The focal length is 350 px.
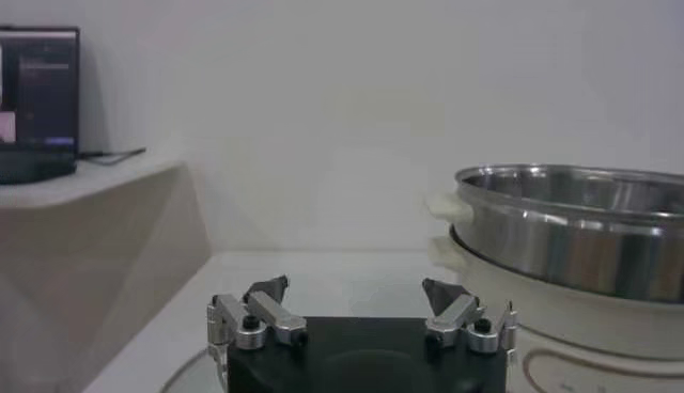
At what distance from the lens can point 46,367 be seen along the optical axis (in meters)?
0.88

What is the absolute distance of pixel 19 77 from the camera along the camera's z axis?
0.70m

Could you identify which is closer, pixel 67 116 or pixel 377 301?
pixel 377 301

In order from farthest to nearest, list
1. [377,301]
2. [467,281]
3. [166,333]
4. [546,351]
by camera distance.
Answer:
[377,301]
[166,333]
[467,281]
[546,351]

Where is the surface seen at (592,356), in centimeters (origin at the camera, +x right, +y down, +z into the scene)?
(22.9, 14.6, 32.0)

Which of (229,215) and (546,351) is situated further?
(229,215)

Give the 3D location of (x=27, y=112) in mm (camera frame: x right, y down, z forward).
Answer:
(-634, -170, 698)

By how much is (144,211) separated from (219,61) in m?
0.37

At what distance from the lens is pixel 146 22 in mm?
696

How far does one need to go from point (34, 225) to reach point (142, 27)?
1.710ft

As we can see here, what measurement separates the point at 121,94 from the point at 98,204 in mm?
252

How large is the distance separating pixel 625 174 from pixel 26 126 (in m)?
1.05

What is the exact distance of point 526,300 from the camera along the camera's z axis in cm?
34.1

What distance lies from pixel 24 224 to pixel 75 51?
0.42 meters

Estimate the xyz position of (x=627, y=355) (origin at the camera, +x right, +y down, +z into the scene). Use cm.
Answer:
(24.9, 13.8, 30.5)

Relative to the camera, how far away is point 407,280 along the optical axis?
25.53 inches

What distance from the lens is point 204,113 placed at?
730 millimetres

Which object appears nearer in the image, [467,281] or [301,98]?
[467,281]

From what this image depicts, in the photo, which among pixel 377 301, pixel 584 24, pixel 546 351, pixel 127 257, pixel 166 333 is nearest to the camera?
pixel 546 351

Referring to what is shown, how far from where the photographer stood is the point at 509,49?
0.68m

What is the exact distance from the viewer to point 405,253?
75.6 centimetres

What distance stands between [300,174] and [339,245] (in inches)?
6.94

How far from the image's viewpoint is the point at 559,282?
315 mm
